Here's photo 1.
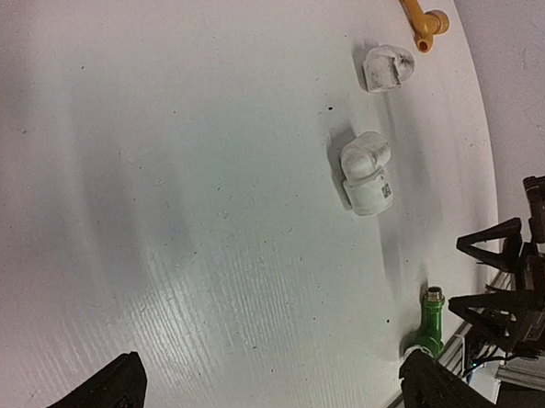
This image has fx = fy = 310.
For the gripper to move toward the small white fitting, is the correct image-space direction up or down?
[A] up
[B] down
A

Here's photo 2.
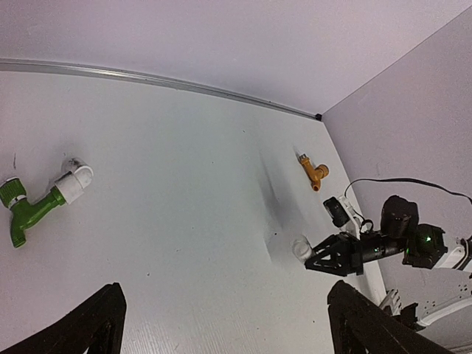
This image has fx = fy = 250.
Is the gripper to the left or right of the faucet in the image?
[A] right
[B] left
A

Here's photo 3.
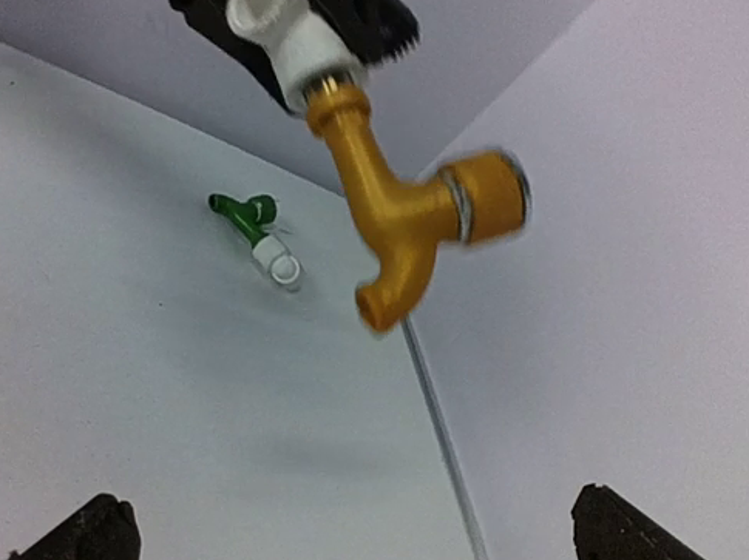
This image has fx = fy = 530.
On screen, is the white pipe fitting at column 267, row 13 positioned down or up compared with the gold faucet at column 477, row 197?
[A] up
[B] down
A

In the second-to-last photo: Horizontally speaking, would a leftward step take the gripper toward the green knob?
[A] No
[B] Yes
B

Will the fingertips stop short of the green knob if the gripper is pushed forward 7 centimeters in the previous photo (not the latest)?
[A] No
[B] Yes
B

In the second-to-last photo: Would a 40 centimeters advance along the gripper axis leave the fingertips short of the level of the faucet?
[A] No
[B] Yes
A

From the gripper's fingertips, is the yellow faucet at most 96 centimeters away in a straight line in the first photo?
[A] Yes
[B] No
A

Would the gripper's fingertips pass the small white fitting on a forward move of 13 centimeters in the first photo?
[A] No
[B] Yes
A

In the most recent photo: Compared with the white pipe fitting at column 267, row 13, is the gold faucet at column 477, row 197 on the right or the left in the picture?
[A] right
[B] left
A

